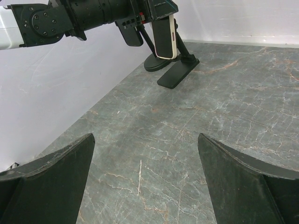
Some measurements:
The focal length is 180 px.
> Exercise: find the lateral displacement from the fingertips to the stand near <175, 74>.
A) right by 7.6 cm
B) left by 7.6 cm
A)
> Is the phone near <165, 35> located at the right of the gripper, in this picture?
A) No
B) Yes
B)
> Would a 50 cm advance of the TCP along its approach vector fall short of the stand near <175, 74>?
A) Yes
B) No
B)
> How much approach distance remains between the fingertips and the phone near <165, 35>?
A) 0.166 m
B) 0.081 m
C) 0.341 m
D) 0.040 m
C)
